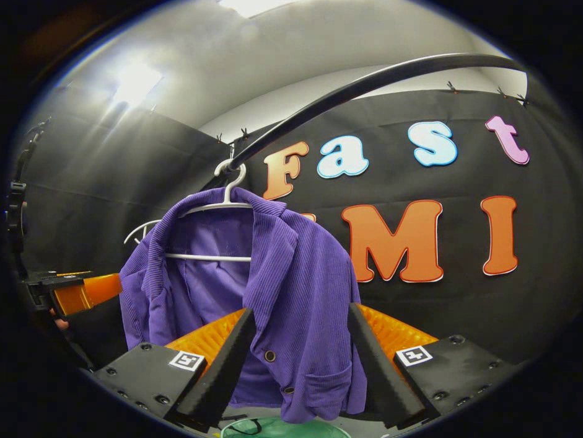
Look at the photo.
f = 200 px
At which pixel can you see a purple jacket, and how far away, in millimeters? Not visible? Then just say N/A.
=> [295, 286], 275 mm
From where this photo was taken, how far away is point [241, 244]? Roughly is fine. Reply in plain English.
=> It's roughly 353 mm from the lens.
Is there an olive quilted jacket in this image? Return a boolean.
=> false
